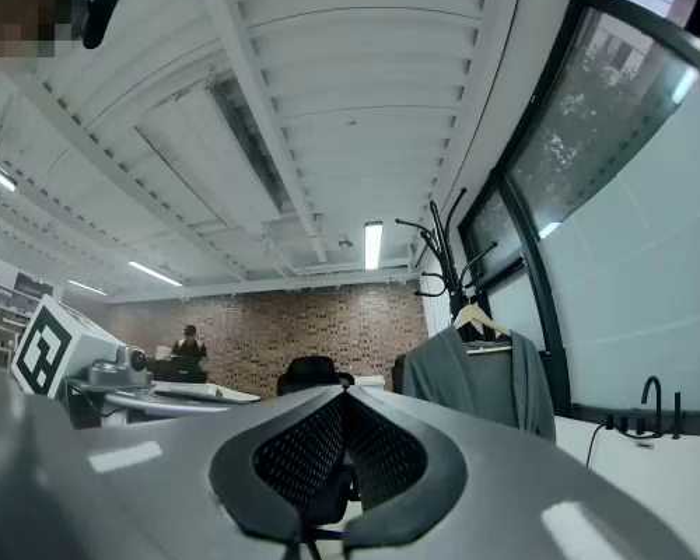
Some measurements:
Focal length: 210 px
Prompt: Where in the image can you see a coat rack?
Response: (441, 249)

